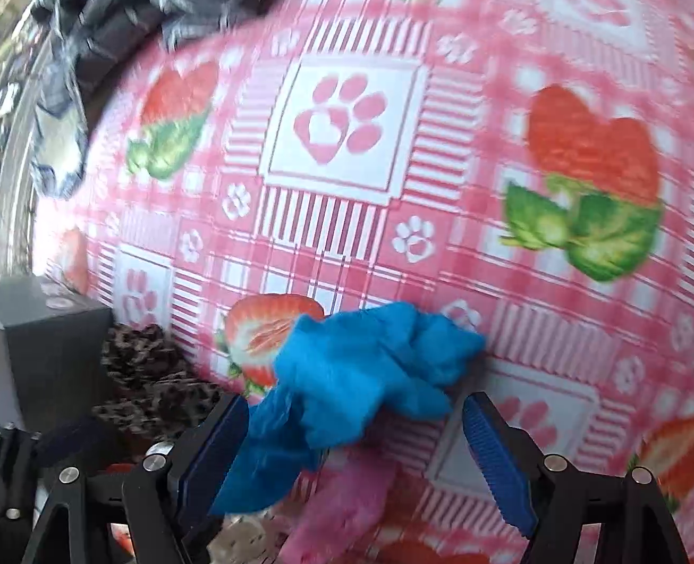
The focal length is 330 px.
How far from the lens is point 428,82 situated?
0.126 meters

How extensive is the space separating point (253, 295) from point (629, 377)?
193 millimetres

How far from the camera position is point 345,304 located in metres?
0.147

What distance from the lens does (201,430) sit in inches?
3.30

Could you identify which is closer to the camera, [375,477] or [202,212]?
[375,477]

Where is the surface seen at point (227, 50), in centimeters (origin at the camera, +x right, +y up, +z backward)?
(-7.4, 14.5, -15.6)

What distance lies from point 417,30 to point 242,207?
0.128 metres

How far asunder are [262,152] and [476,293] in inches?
4.78

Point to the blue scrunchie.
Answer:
(367,370)

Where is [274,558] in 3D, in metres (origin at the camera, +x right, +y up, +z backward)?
(-0.049, -0.176, -0.151)

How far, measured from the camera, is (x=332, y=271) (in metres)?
0.148

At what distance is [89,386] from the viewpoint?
18.6 cm

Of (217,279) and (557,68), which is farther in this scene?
(217,279)

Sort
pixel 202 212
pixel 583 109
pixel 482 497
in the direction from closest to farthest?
pixel 583 109
pixel 482 497
pixel 202 212

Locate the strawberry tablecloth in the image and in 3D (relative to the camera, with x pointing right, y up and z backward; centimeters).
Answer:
[458,184], at (4.6, 4.1, -12.8)

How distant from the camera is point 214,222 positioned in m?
0.166

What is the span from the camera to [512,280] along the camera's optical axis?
0.408 feet

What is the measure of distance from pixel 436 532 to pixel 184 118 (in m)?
0.289

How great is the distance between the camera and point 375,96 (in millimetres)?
134
